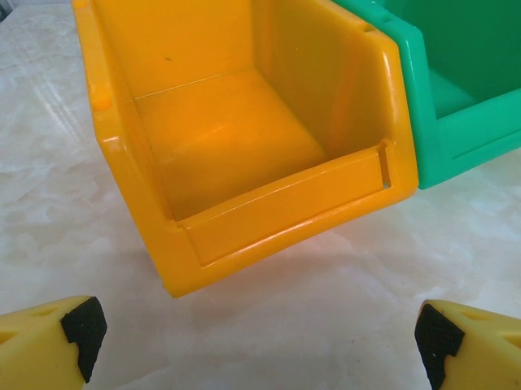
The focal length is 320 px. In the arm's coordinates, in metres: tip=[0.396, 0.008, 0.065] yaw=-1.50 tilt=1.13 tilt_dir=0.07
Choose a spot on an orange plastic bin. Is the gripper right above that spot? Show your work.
Orange plastic bin: at (252, 123)
Going straight down, the gripper lands at: (258, 356)
Error right in the image ≈ -0.004 m
Error up in the image ≈ 0.145 m
Image right, in the arm's axes = (cos(yaw), sin(yaw)) = (cos(-1.50), sin(-1.50)) = (0.071, -0.997)
Image up, in the arm's axes = (-sin(yaw), cos(yaw)) = (0.997, 0.071)
Move = error right · image right + error up · image up = -0.004 · (0.071, -0.997) + 0.145 · (0.997, 0.071) = (0.144, 0.014) m
New position = tip + move = (0.396, 0.008) + (0.144, 0.014) = (0.540, 0.022) m
Distance to move = √(0.144² + 0.014²) = 0.145 m
Lined up (within 0.02 m)? 0.145 ≥ 0.02, so no
